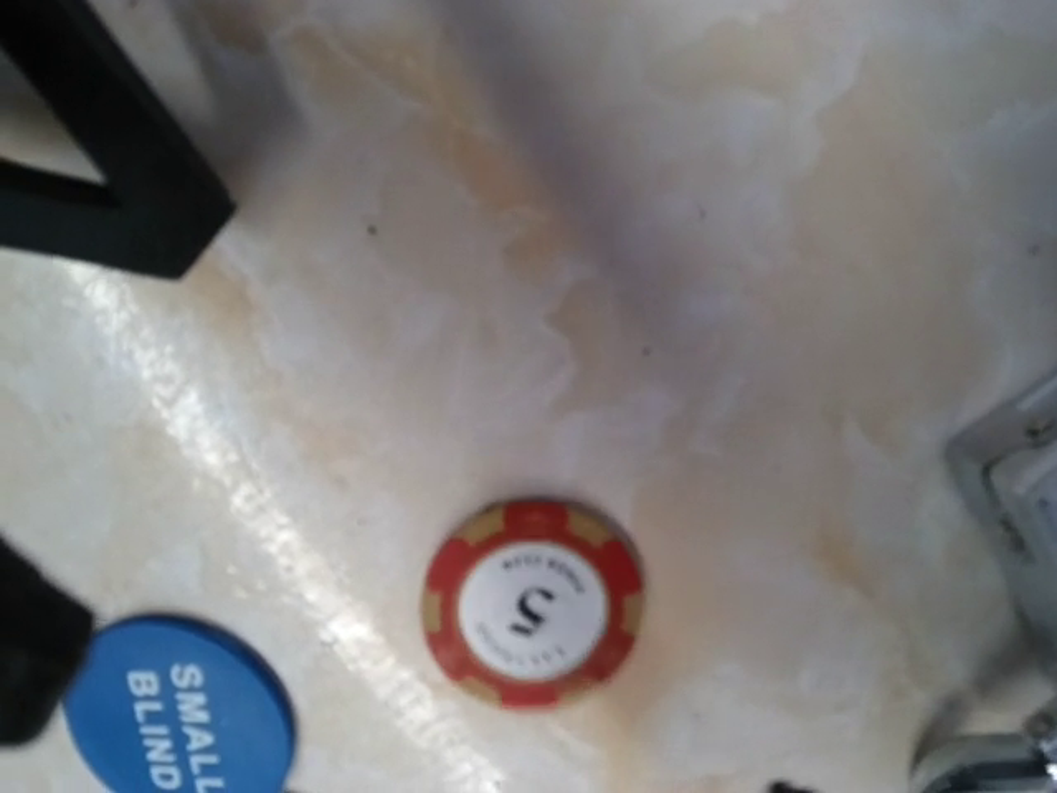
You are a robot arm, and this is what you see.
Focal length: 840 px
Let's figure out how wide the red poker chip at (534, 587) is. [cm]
4

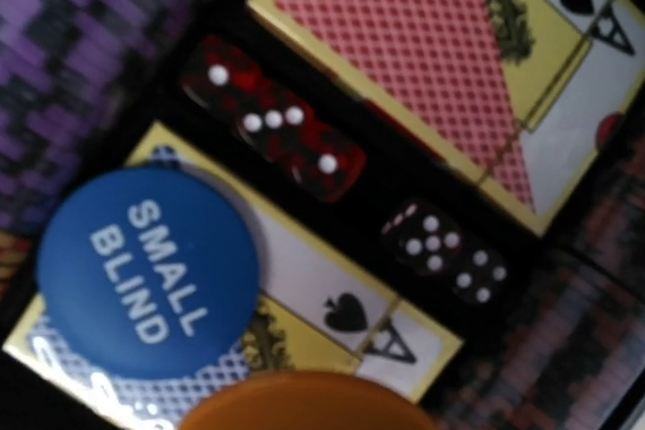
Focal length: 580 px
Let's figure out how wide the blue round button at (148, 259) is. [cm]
5

